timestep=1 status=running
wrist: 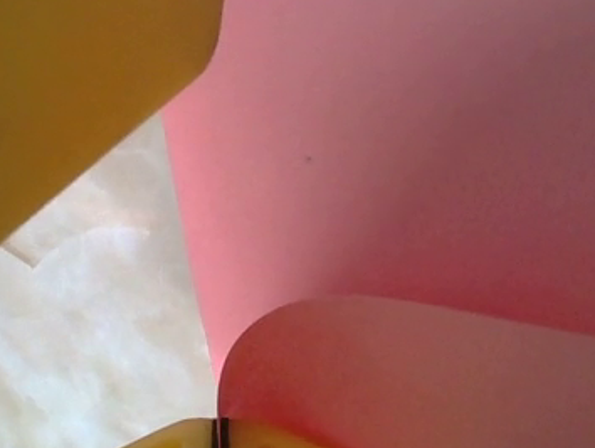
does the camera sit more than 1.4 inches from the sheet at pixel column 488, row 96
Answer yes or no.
Yes.

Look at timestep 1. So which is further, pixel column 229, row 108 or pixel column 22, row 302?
Pixel column 22, row 302.

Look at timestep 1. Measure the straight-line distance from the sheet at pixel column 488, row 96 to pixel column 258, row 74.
Approximately 1.2 inches.

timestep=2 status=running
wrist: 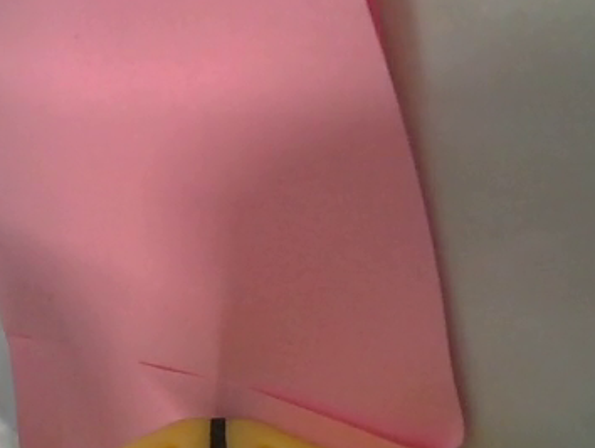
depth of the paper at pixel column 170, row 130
Approximately 3.2 inches.

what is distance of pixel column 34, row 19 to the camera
Approximately 3.6 inches.

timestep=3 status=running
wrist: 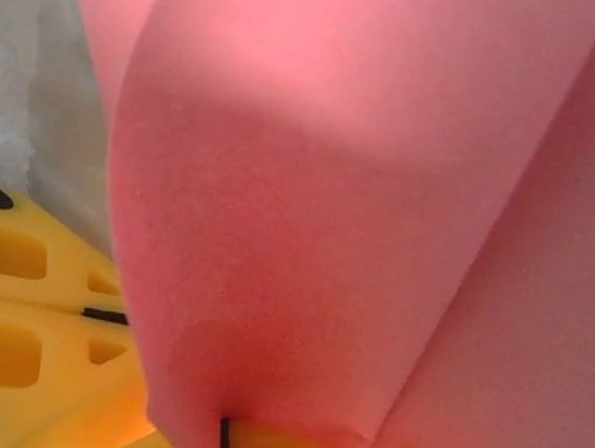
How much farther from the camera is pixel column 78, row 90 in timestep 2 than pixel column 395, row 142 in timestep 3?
0.9 inches.

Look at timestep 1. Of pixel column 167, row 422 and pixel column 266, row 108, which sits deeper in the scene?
Pixel column 167, row 422.

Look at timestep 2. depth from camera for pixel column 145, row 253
Approximately 3.6 inches.

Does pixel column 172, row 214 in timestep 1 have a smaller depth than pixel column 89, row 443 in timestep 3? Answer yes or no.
No.

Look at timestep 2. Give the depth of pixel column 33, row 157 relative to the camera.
Approximately 4.0 inches.

